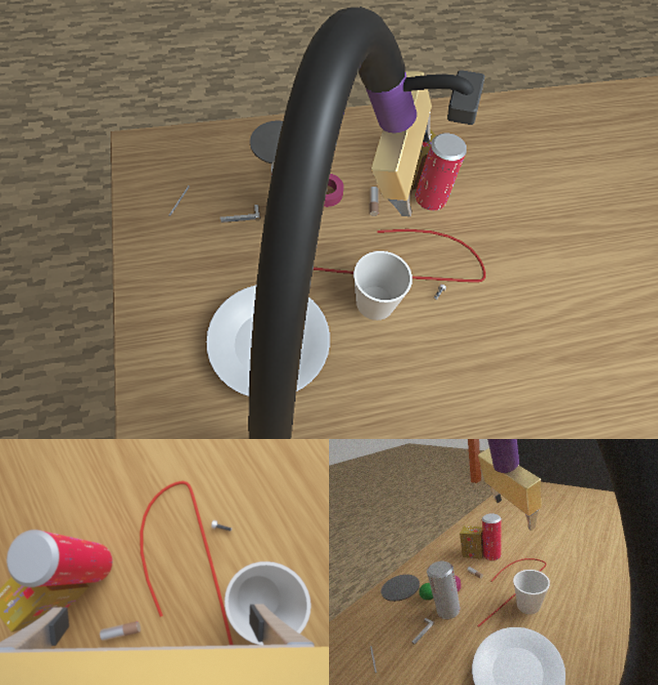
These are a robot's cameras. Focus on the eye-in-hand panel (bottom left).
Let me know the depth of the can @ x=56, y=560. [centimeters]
27.0 centimeters.
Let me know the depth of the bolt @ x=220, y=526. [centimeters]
36.0 centimeters.
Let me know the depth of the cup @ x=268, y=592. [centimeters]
34.9 centimeters.
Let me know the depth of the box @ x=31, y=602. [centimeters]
32.3 centimeters.
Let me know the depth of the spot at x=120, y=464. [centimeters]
40.1 centimeters.
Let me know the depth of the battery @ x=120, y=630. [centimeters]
37.7 centimeters.
